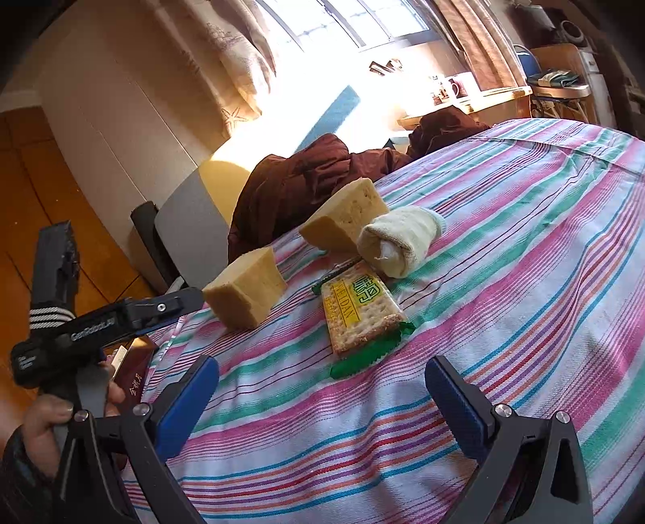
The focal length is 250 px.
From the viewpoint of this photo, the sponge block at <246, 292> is 23.7 cm away.
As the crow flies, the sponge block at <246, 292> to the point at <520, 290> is 22.9 cm.
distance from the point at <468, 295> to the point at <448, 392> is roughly 7.8 cm
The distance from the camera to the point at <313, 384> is 15.3 cm.
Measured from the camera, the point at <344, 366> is 14.2 cm away.
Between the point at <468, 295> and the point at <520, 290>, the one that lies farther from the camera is the point at <468, 295>.
